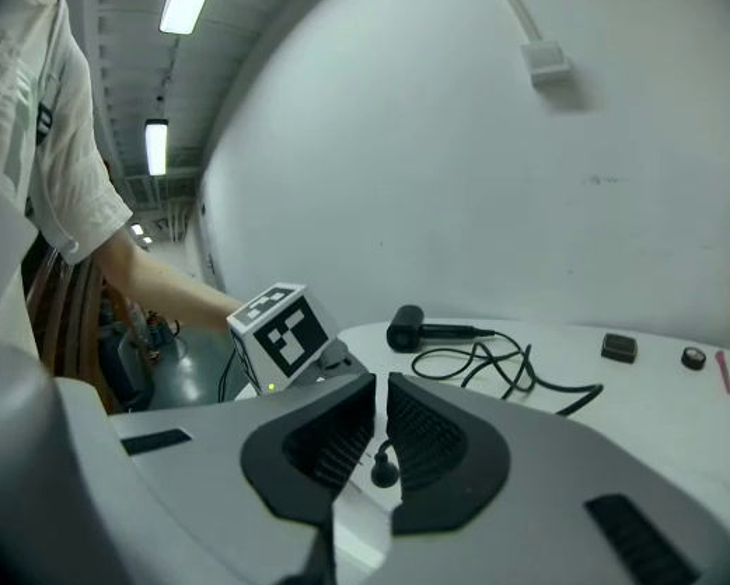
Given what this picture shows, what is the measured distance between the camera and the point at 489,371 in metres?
0.322

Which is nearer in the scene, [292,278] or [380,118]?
[380,118]

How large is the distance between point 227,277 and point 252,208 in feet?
4.228

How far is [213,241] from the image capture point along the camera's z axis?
2.334 meters

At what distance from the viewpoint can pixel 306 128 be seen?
0.717 m

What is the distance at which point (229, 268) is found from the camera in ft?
6.713

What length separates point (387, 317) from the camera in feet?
2.383

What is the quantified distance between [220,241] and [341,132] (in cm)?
207.3

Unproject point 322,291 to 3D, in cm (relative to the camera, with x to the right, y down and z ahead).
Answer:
(-18.9, -0.5, 94.7)

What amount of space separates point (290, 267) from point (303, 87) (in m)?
0.860

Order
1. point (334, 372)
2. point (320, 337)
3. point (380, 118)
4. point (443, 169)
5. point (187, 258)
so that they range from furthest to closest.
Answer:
point (187, 258) > point (380, 118) > point (443, 169) > point (334, 372) > point (320, 337)

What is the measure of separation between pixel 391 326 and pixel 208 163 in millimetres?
2892

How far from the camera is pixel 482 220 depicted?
0.426m

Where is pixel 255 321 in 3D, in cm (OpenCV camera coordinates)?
(-8.0, 2.2, 14.8)

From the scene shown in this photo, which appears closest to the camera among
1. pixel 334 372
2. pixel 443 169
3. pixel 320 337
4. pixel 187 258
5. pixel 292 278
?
pixel 320 337

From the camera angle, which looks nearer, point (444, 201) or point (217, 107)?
point (444, 201)

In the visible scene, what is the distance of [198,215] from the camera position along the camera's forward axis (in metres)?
2.852

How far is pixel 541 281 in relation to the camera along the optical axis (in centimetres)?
37.6

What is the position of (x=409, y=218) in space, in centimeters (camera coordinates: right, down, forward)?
(12.3, -20.5, 55.3)

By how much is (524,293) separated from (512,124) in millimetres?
381

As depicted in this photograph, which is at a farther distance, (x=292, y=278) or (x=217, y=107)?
(x=217, y=107)

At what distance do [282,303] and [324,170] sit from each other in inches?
28.85

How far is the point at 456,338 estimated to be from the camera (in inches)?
16.26
